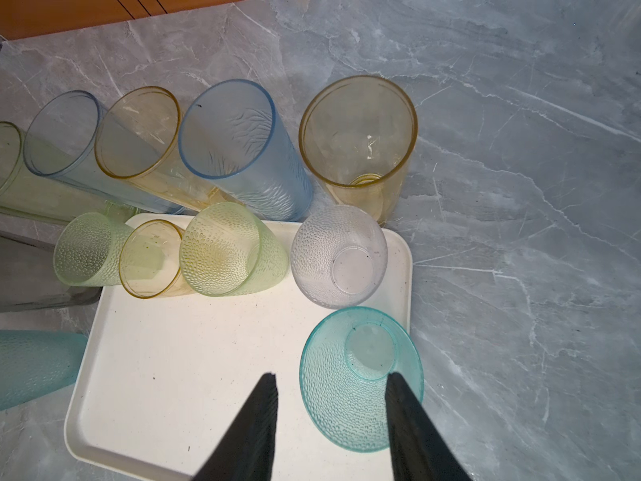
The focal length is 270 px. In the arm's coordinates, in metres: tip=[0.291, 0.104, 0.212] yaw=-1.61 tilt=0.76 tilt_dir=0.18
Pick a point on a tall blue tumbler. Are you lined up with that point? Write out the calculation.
Tall blue tumbler: at (218, 127)
Where the gripper would land if lowered straight down: (361, 351)
Gap right in the image ≈ -0.124 m
Gap up in the image ≈ 0.174 m
Image right, in the arm's axes = (cos(yaw), sin(yaw)) = (cos(-1.61), sin(-1.61)) = (-0.039, -0.999)
Image up, in the arm's axes = (-sin(yaw), cos(yaw)) = (0.999, -0.039)
Move = gap right · image right + gap up · image up = -0.124 · (-0.039, -0.999) + 0.174 · (0.999, -0.039) = (0.179, 0.117) m
Goal = tip + move = (0.291, 0.104) + (0.179, 0.117) = (0.470, 0.221) m
Length of the move = √(0.179² + 0.117²) = 0.214 m
Lined up (within 0.02 m)? 0.214 ≥ 0.02, so no
